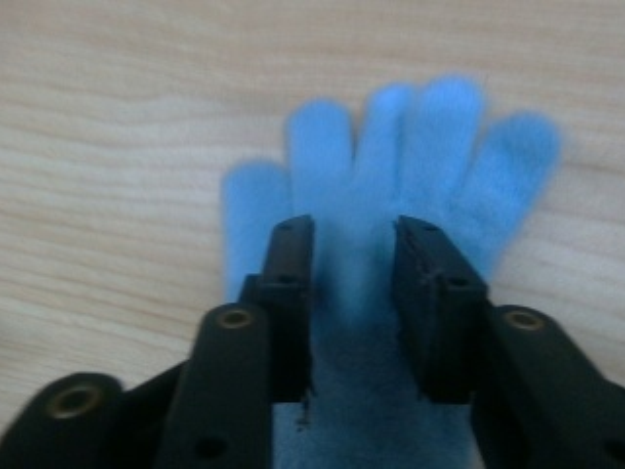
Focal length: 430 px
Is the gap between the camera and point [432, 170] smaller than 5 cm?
no
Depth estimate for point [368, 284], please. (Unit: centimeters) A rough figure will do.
9 cm
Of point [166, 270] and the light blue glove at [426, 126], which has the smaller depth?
the light blue glove at [426, 126]
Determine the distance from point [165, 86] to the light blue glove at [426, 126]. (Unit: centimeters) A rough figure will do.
9 cm
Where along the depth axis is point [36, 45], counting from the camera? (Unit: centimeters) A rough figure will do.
16 cm
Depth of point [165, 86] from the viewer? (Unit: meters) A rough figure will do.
0.15 m
